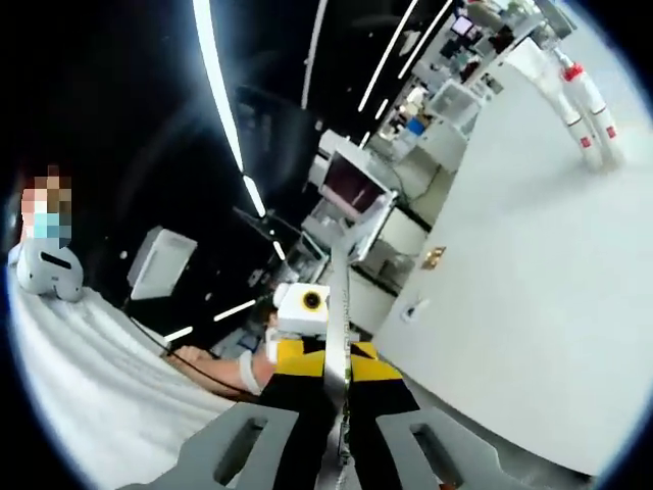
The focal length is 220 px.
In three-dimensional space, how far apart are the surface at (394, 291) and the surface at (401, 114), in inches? 170.4 inches
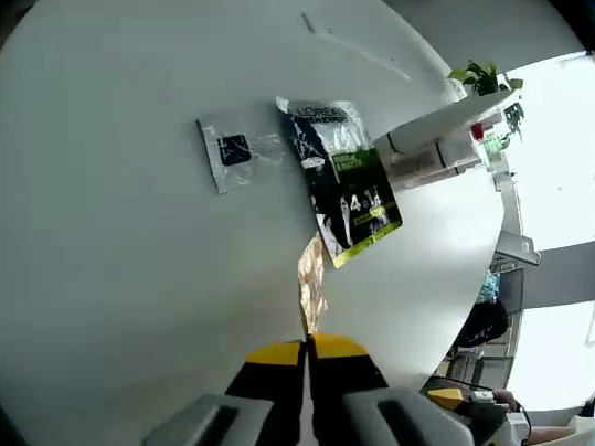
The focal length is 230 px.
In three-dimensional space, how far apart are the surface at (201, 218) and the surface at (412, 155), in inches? 8.0 inches
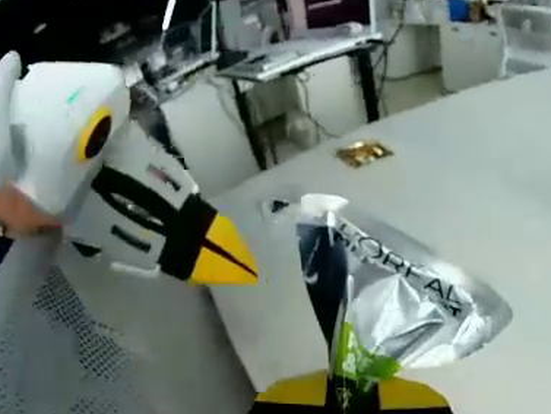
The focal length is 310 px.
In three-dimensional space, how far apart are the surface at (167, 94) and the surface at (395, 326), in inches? 70.9 inches
